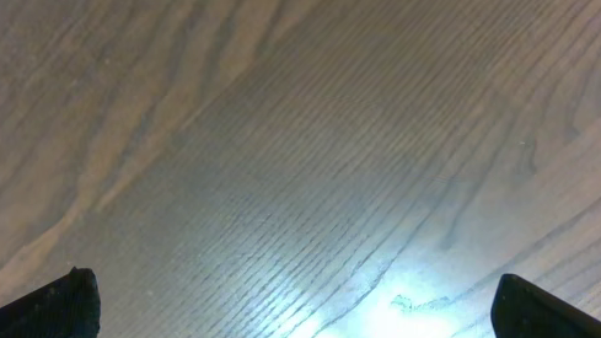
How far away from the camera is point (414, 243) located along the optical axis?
0.272m

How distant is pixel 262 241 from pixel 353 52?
135mm

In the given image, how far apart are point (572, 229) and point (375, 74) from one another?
176 mm

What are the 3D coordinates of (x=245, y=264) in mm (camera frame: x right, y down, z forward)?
(-37, 64, 267)

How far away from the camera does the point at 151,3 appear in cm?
23.3

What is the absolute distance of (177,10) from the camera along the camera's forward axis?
0.770 feet

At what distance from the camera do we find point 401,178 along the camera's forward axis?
0.263 meters

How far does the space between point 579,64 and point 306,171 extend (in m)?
0.190

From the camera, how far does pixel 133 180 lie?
0.252 m

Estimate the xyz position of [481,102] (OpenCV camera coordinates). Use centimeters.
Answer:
(11.7, -4.3, 25.7)

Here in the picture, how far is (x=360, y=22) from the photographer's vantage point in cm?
24.3

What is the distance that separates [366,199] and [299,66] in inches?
3.79

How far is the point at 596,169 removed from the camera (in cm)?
27.1

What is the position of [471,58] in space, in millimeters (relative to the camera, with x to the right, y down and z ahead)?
(108, -70, 251)

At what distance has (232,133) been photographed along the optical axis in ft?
0.822

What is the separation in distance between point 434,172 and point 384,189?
0.115 ft

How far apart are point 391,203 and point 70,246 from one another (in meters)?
0.212

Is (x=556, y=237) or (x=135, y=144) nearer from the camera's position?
(x=135, y=144)

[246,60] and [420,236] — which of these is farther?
[420,236]

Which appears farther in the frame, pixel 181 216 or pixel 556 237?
pixel 556 237

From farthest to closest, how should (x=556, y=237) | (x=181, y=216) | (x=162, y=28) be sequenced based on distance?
(x=556, y=237) → (x=181, y=216) → (x=162, y=28)

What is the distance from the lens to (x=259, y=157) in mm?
254

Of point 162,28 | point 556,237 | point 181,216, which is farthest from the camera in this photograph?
point 556,237
